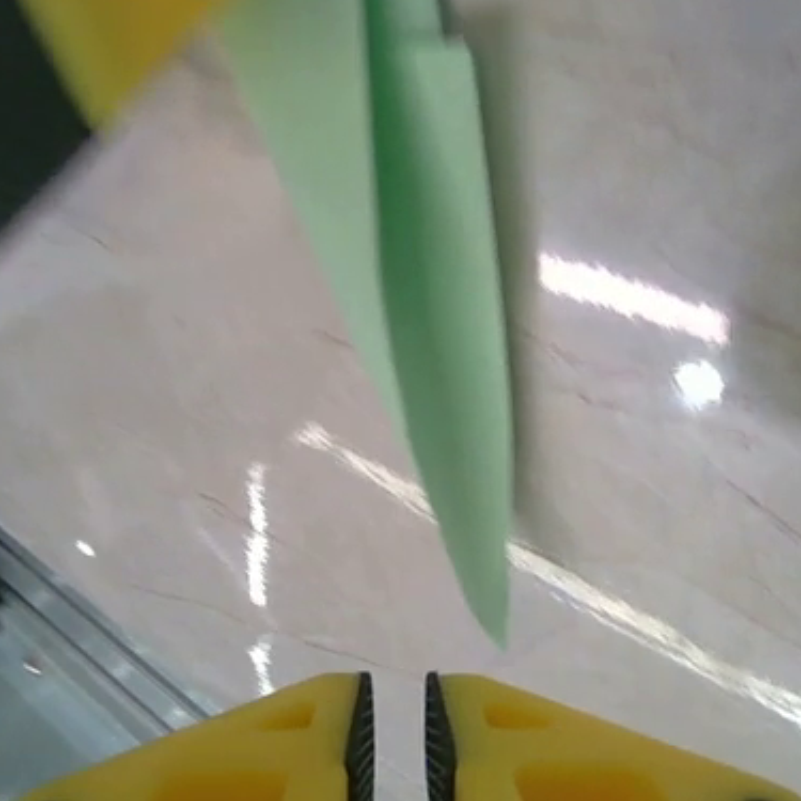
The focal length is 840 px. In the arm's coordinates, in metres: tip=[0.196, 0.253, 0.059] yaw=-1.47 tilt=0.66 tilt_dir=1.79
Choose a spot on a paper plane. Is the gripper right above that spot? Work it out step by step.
Paper plane: at (449, 310)
Spot straight below the gripper: (612, 482)
Offset right in the image ~ -0.031 m
Offset up in the image ~ 0.021 m
Image right, in the arm's axes = (cos(yaw), sin(yaw)) = (cos(-1.47), sin(-1.47)) = (0.101, -0.995)
Image up, in the arm's axes = (-sin(yaw), cos(yaw)) = (0.995, 0.101)
Move = offset right * image right + offset up * image up = -0.031 * (0.101, -0.995) + 0.021 * (0.995, 0.101) = (0.018, 0.033) m
New position = tip + move = (0.196, 0.253) + (0.018, 0.033) = (0.214, 0.286) m
Length of the move = sqrt(0.018**2 + 0.033**2) = 0.038 m
Lined up (within 0.02 m)? 0.038 >= 0.02, so no
